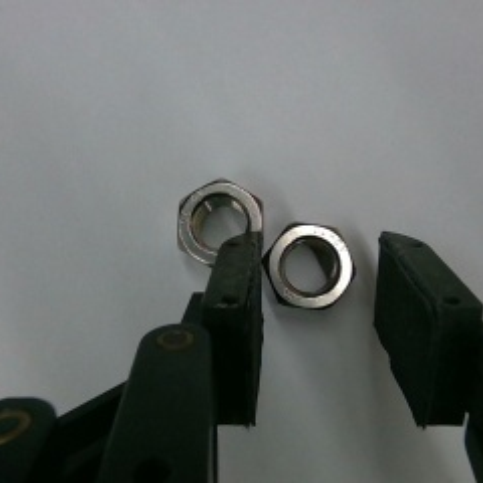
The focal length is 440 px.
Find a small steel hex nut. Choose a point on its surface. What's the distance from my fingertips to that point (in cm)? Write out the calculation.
Where the fingertips would meet: at (317, 266), depth: about 11.2 cm
Small steel hex nut: at (320, 236), depth: about 9.3 cm
Ahead = object depth - fingertip depth = 9.3 - 11.2 = -1.9 cm
Right of the fingertips: about -0.1 cm
Down from the fingertips: about -0.8 cm
Total distance = sqrt(ahead^2 + right^2 + down^2) = sqrt((-1.9)^2 + (-0.1)^2 + (-0.8)^2) = 2.1 cm
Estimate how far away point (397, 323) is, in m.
0.084
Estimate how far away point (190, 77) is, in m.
0.124
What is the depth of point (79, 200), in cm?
12.0
